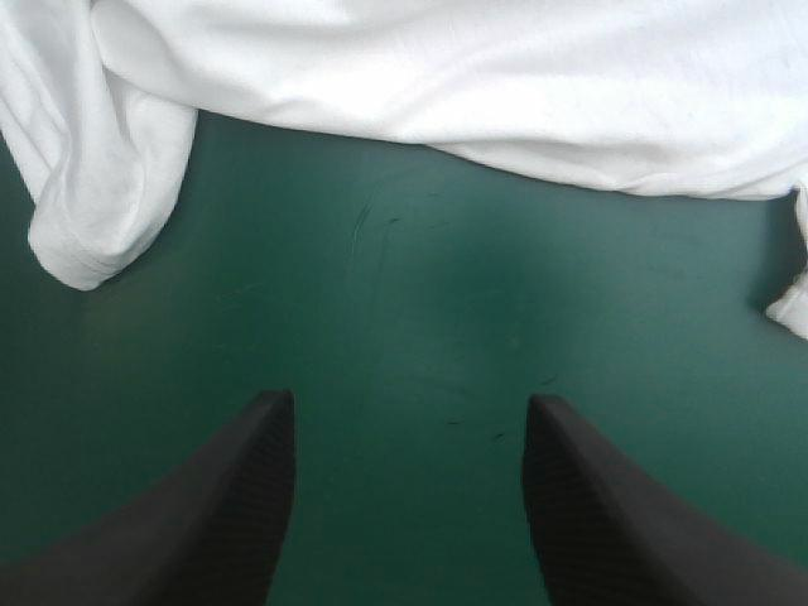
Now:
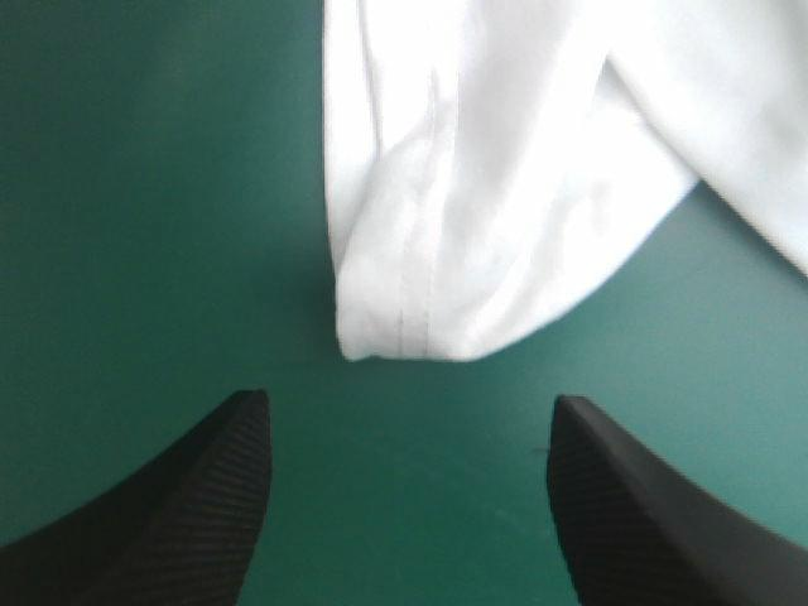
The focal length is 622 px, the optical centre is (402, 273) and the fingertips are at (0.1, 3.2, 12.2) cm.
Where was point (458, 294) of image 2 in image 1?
[84, 217]
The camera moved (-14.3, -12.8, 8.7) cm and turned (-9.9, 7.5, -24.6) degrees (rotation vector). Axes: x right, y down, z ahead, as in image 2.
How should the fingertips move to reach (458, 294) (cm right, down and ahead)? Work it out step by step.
Match in image 1: (84, 217)
Lens distortion: small
Without the rotation = (84, 217) rotated by (9.9, -7.5, 24.6) degrees = (41, -66)
Disparity in x = 41 − 458 = -417 px
Pixels from centre = 41 − 402 = -361 px
Depth = (focal length × move right − pixels from centre × move ahead) ÷ disparity = (622 × (-14.3) − (-361) × 8.7) ÷ (-417) = (-8894.6 − (-3140.7)) ÷ (-417) = -5753.9 ÷ (-417) = 13.8 cm
Right of the camera = (x − centre x) × depth ÷ focal length = (458 − 402) × 13.8 ÷ 622 = 1.2 cm
Down from the camera = (y − centre y) × depth ÷ focal length = (294 − 273) × 13.8 ÷ 622 = 0.5 cm
Offset = (right, down, depth) − fingertips = (1.2, 0.5, 13.8) − (0.1, 3.2, 12.2) = (1.1, -2.7, 1.6) cm
Between the fingers? no
